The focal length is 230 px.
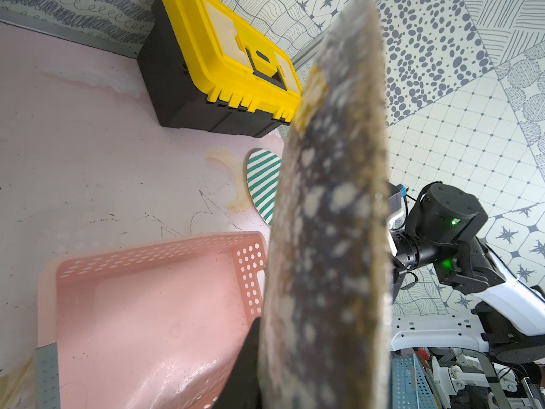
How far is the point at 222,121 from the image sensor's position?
0.502m

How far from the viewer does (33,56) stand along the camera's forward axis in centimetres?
32.9

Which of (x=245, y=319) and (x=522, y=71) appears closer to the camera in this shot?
(x=245, y=319)

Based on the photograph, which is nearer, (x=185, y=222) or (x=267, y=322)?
(x=267, y=322)

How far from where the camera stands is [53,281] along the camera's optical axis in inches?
8.04

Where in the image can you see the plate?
(326, 247)

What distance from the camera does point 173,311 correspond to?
1.127 feet

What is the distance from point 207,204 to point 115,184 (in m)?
0.155

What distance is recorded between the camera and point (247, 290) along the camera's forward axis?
1.430 feet

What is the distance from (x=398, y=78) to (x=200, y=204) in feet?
2.194

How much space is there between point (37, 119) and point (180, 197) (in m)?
0.197

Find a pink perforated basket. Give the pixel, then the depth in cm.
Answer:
(138,300), 31.7 cm

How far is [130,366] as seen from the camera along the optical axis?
287 millimetres

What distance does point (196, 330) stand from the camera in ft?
1.177

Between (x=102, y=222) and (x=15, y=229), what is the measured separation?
2.98 inches

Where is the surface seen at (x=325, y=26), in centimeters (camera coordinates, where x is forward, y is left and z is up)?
(70.9, -17.0, 53.0)

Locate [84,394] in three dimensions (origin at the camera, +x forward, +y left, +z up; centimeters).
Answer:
(25.3, 19.2, -18.3)

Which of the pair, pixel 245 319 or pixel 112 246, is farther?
pixel 245 319

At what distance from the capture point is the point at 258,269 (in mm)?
426
